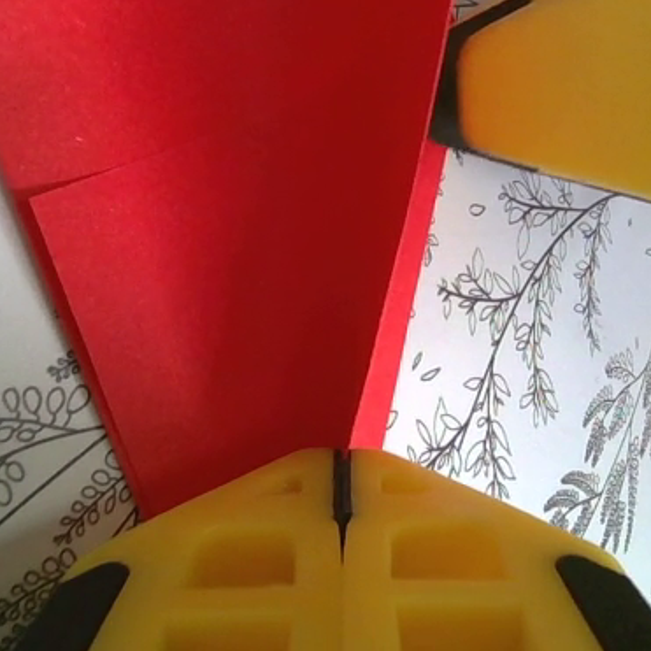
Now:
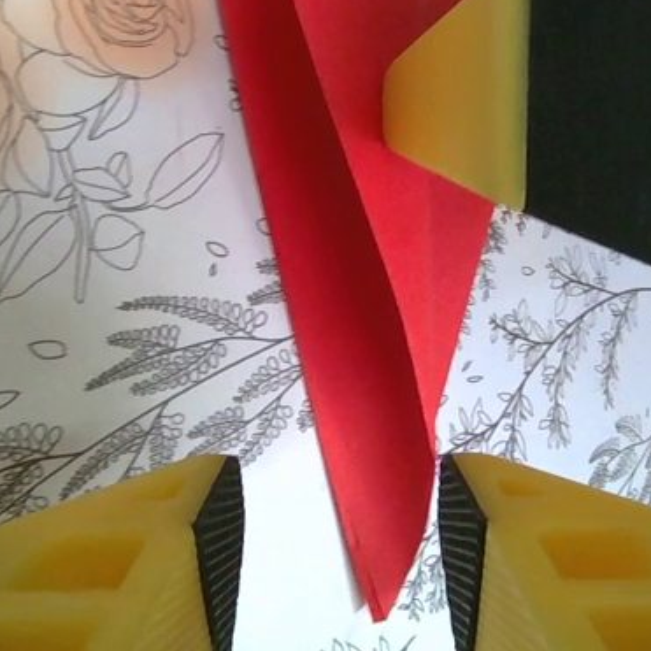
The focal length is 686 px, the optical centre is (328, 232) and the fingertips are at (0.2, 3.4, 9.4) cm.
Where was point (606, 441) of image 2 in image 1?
[598, 393]
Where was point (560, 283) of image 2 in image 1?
[519, 214]
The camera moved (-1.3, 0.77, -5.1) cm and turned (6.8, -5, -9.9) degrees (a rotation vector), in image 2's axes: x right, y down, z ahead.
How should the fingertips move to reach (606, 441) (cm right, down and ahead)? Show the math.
Same point in image 1: (598, 393)
Lens distortion: small
With the camera's turn undone = (598, 393) rotated by (-6.8, 5, 9.9) degrees = (640, 543)
Parallax in y = 543 − 441 = 102 px
Pixels from centre = 543 − 232 = 311 px
Depth = (focal length × move down − pixels from centre × move ahead) ÷ parallax = (686 × 0.77 − 311 × (-5.1)) ÷ 102 = (528.22 − (-1586.1)) ÷ 102 = 2114.32 ÷ 102 = 20.7 cm
Right of the camera = (x − centre x) × depth ÷ focal length = (606 − 328) × 20.7 ÷ 686 = 8.4 cm
Down from the camera = (y − centre y) × depth ÷ focal length = (441 − 232) × 20.7 ÷ 686 = 6.3 cm
From the fingertips = (right, down, depth) − fingertips = (8.4, 6.3, 20.7) − (0.2, 3.4, 9.4) = (8.2, 2.9, 11.3) cm
Would closing now pinch that exact spot? no
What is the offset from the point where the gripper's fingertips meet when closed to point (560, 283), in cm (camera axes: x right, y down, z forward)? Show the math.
Same point in image 1: (519, 214)
Lens distortion: small
With the camera's turn undone = (519, 214) rotated by (-6.8, 5, 9.9) degrees = (580, 336)
Parallax in y = 336 − 283 = 53 px
Pixels from centre = 336 − 232 = 104 px
Depth = (focal length × move down − pixels from centre × move ahead) ÷ parallax = (686 × 0.77 − 104 × (-5.1)) ÷ 53 = (528.22 − (-530.4)) ÷ 53 = 1058.62 ÷ 53 = 20.0 cm
Right of the camera = (x − centre x) × depth ÷ focal length = (560 − 328) × 20.0 ÷ 686 = 6.8 cm
Down from the camera = (y − centre y) × depth ÷ focal length = (283 − 232) × 20.0 ÷ 686 = 1.5 cm
From the fingertips = (right, down, depth) − fingertips = (6.8, 1.5, 20.0) − (0.2, 3.4, 9.4) = (6.6, -1.9, 10.6) cm
Would closing now pinch that exact spot? no
